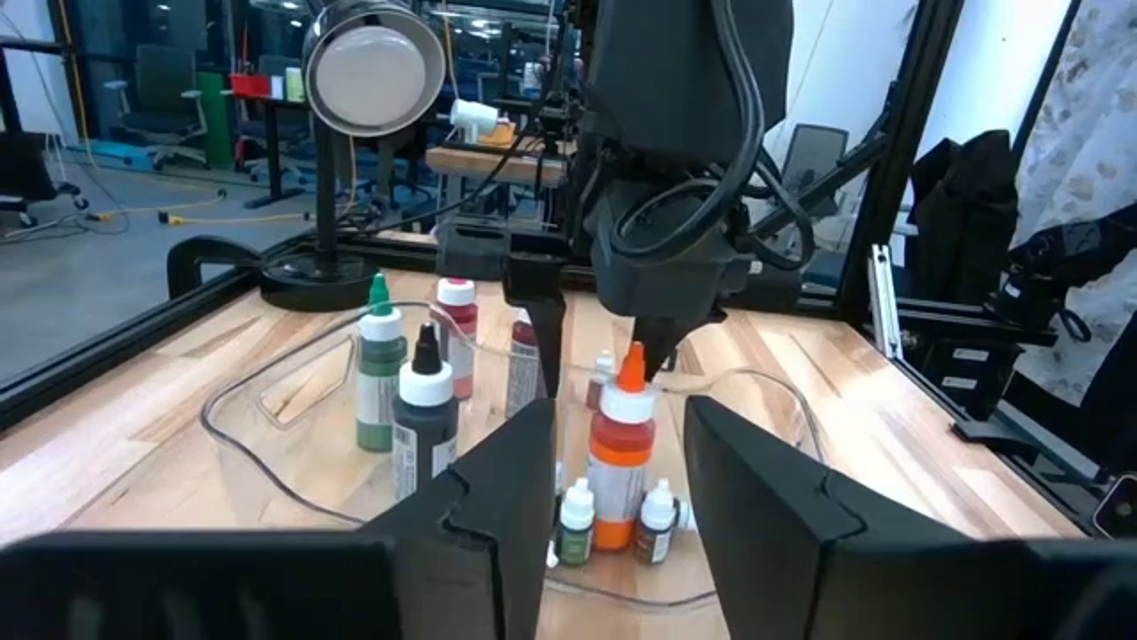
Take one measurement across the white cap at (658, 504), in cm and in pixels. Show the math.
Real span ≈ 2.8 cm
Endpoints: (658, 480), (658, 530)
Span in pixels = 530 - 480 = 50 px
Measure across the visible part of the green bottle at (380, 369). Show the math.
Real span ≈ 11.5 cm
Endpoints: (377, 451), (385, 284)
Span in pixels = √((385 - 377)² + (451 - 284)²) = 167 px
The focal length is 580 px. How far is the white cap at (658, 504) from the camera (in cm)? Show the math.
Depth = focal length × real span / span in pixels = 580 × 2.8 / 50 = 32.5 cm
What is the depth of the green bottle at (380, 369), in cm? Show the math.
Depth = focal length × real span / span in pixels = 580 × 11.5 / 167 = 39.9 cm
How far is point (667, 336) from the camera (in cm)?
31.0
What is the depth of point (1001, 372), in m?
0.826
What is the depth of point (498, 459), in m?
0.078
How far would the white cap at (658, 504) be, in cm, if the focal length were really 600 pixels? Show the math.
Depth = focal length × real span / span in pixels = 600 × 2.8 / 50 = 33.6 cm
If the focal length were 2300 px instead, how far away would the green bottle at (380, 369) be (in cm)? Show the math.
Depth = focal length × real span / span in pixels = 2300 × 11.5 / 167 = 158.4 cm
